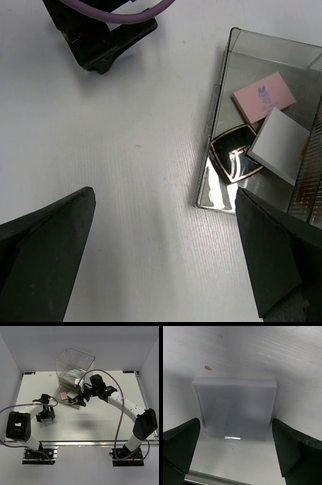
<question>Which direction and how far sideways to align the fingertips with the open drawer seen at column 256, row 59, in m? Answer in a sentence.</question>
<answer>My estimate is 0.126 m to the right.</answer>
<question>What's the along-axis gap between the gripper tips and the open drawer seen at column 256, row 59, in m? Tell me briefly.</question>
<answer>0.290 m forward.</answer>
